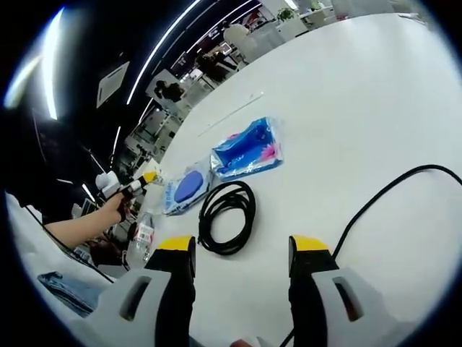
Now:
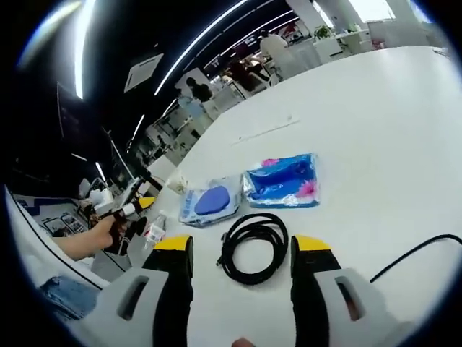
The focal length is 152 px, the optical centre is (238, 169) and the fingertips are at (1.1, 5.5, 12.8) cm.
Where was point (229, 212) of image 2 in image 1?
[202, 191]
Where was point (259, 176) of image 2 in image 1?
[224, 150]
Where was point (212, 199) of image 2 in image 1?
[188, 185]
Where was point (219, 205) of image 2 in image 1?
[194, 188]
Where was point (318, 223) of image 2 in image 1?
[283, 181]
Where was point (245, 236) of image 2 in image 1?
[218, 209]
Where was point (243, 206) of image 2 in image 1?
[214, 183]
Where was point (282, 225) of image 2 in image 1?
[248, 190]
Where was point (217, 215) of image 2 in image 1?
[193, 197]
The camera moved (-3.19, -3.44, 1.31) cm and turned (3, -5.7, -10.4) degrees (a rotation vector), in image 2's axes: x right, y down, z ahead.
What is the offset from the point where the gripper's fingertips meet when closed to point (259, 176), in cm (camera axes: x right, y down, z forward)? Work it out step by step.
Match in image 1: (224, 150)
Lens distortion: small
With the camera's turn undone = (224, 150) rotated by (-3, 5.7, 10.4) degrees = (242, 157)
Parallax in y = 157 − 176 = -19 px
Pixels from centre = 157 − 169 = -12 px
Depth = (focal length × move down − pixels from centre × move ahead) ÷ parallax = (152 × (-3.44) − (-12) × 1.31) ÷ (-19) = (-522.88 − (-15.72)) ÷ (-19) = -507.16 ÷ (-19) = 26.7 cm
Right of the camera = (x − centre x) × depth ÷ focal length = (259 − 238) × 26.7 ÷ 152 = 3.7 cm
Down from the camera = (y − centre y) × depth ÷ focal length = (176 − 169) × 26.7 ÷ 152 = 1.2 cm
Offset = (right, down, depth) − fingertips = (3.7, 1.2, 26.7) − (1.1, 5.5, 12.8) = (2.6, -4.3, 13.9) cm
Is that point where the fingertips would close? no
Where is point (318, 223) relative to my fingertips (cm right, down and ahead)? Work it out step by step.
Match in image 1: (283, 181)
Lens distortion: too large to triangulate
Depth by eye ≈ 17.1 cm
Right of the camera ≈ 10.6 cm
Down from the camera ≈ 7.1 cm
Offset = (right, down, depth) − fingertips = (10.6, 7.1, 17.1) − (1.1, 5.5, 12.8) = (9.5, 1.6, 4.3) cm
Is that point where the fingertips would close? no
